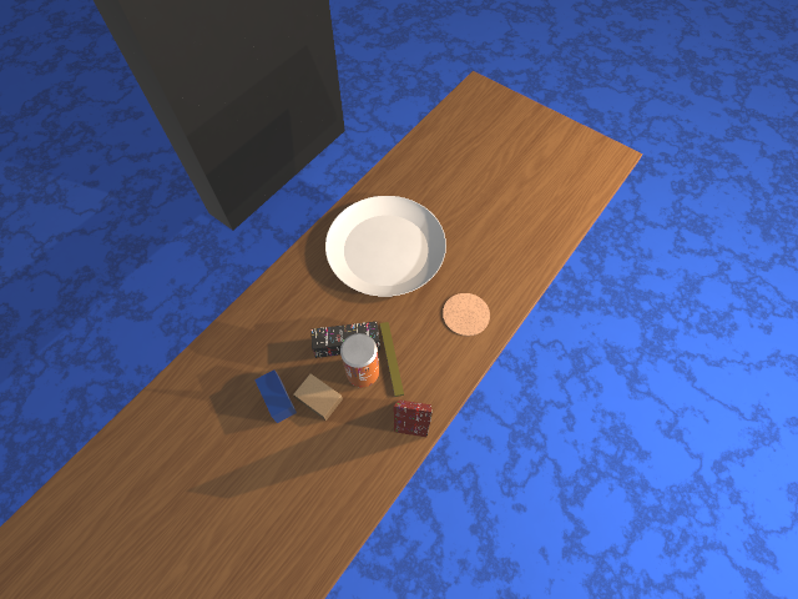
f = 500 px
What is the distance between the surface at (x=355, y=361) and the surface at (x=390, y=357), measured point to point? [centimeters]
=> roughly 14 cm
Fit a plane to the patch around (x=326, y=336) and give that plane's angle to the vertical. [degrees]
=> roughly 90 degrees
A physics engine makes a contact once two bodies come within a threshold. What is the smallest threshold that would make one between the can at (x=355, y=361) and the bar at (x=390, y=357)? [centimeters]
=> roughly 2 cm
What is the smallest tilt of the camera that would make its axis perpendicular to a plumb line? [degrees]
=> roughly 62 degrees
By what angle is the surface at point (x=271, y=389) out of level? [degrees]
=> roughly 0 degrees
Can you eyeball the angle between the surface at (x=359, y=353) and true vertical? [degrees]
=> roughly 90 degrees
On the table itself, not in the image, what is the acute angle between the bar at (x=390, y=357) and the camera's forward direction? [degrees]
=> roughly 12 degrees
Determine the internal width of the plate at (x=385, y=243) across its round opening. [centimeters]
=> roughly 27 cm
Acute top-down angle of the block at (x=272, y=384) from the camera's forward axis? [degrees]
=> roughly 30 degrees
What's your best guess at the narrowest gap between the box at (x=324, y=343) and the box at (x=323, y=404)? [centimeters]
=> roughly 4 cm
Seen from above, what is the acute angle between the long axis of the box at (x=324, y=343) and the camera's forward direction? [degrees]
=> roughly 82 degrees
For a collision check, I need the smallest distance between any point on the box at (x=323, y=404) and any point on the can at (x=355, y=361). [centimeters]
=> roughly 3 cm
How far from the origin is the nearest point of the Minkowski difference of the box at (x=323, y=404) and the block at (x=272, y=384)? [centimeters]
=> roughly 1 cm
